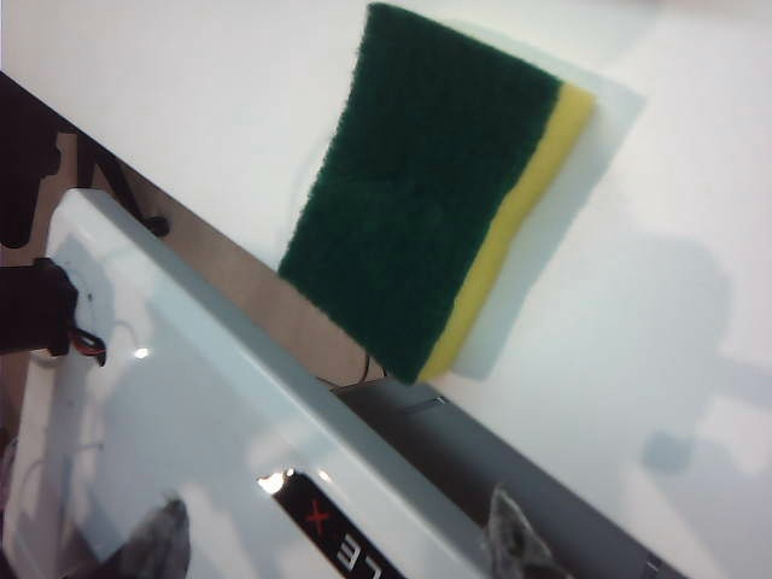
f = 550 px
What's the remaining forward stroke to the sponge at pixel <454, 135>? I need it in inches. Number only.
3.9
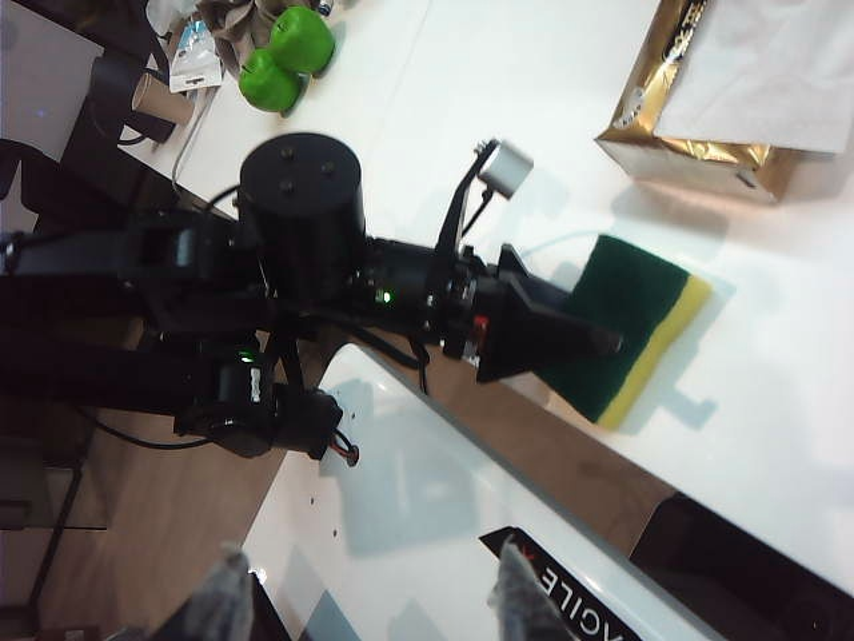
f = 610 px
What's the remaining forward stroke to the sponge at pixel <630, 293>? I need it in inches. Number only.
10.0
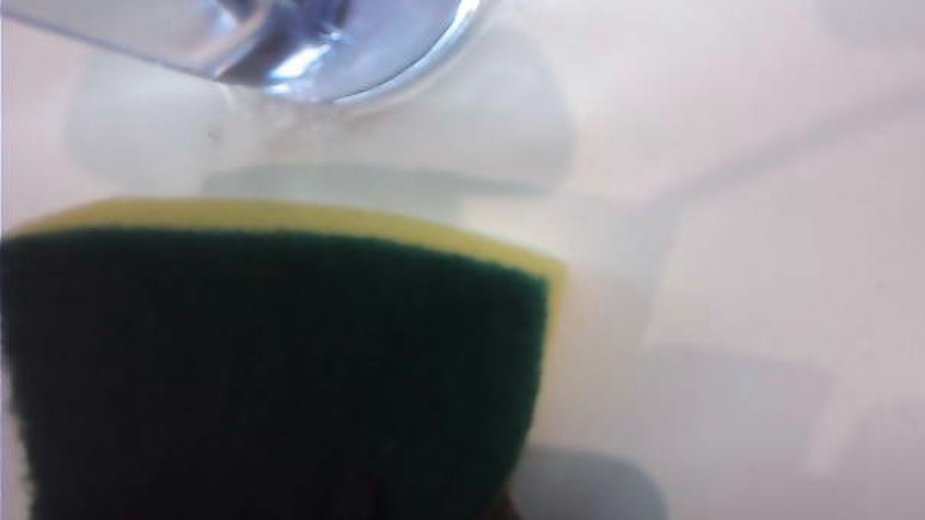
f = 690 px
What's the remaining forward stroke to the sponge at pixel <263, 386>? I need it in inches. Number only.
0.3
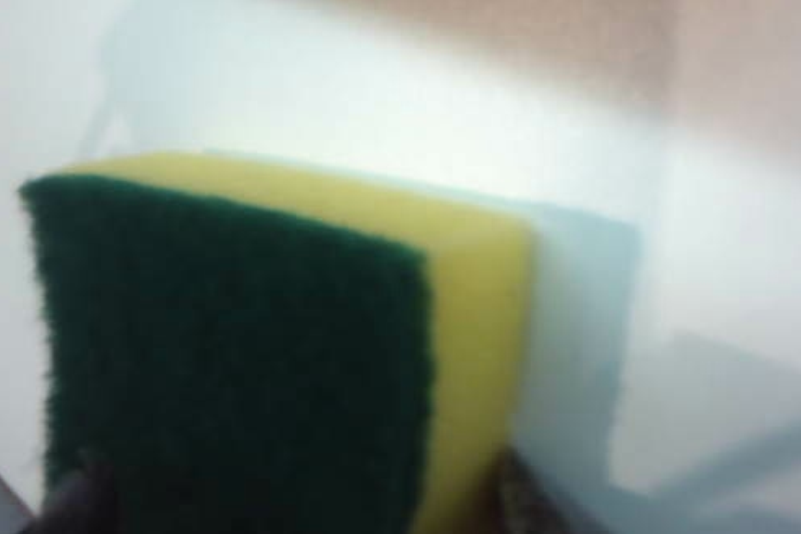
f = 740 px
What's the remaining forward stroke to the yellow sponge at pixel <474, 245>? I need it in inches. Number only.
0.2
